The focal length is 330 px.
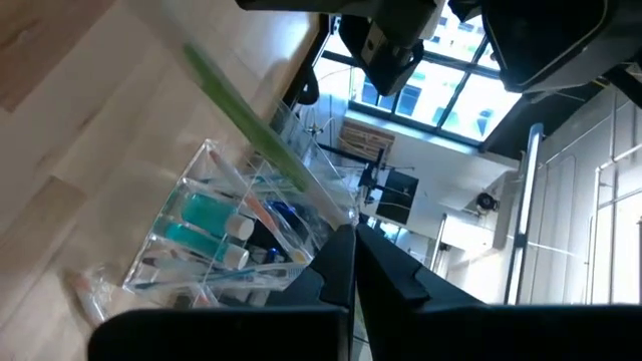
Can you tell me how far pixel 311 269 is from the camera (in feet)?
0.24

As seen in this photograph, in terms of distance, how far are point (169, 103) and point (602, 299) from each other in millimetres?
3723

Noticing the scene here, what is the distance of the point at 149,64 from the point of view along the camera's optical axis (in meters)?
0.26

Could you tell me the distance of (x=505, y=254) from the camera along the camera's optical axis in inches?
161.35

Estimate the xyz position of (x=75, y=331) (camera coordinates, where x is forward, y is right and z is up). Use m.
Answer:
(0.280, -0.221, -0.133)

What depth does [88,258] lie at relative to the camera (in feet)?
0.87

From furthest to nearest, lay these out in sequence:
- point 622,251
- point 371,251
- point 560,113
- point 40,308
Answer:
point 560,113
point 622,251
point 40,308
point 371,251

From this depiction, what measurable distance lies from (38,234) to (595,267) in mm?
3887

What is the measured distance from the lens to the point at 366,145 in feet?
18.36

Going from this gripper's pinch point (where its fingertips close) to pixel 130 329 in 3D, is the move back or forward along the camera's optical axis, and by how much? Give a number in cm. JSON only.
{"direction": "back", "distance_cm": 7.5}

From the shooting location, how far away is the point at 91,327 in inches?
11.67

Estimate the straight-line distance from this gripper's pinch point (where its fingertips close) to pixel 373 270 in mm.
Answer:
32

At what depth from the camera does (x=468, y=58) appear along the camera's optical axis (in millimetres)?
4205

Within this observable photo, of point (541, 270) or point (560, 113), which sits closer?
point (541, 270)

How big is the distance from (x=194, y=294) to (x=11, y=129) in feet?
0.73

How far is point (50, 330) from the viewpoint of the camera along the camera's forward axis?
0.25m

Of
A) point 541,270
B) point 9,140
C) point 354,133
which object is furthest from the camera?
point 354,133

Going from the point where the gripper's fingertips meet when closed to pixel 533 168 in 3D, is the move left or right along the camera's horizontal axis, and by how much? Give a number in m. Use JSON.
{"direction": "right", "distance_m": 2.233}

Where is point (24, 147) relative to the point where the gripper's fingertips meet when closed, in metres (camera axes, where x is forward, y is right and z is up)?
(0.083, -0.193, 0.038)

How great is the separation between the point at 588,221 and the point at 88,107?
4188mm

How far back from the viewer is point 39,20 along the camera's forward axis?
0.585ft

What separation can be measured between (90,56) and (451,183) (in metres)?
5.43

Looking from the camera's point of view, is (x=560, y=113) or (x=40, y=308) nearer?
(x=40, y=308)

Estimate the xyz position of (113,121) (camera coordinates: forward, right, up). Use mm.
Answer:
(247, -165, 45)

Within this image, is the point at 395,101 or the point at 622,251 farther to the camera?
the point at 395,101

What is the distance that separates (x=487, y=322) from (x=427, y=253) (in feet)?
17.14

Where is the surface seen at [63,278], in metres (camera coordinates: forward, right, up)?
(0.249, -0.206, -0.077)
